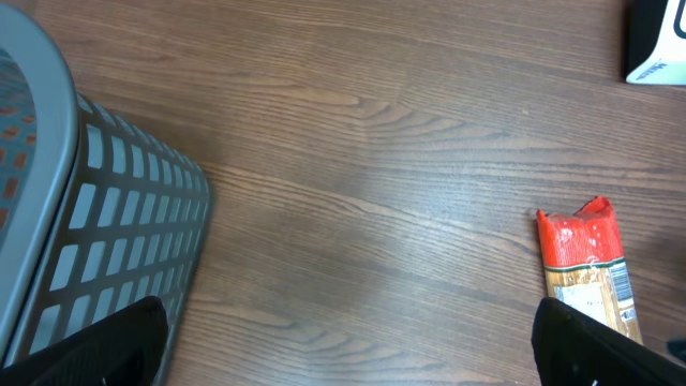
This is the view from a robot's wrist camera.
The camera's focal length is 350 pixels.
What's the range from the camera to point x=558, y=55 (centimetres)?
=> 42.3 cm
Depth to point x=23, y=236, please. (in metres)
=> 0.161 m
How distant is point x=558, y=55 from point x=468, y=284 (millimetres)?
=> 301 mm
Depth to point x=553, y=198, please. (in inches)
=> 16.1 in
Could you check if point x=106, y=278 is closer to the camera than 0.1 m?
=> no
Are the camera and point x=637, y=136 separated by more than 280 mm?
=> yes
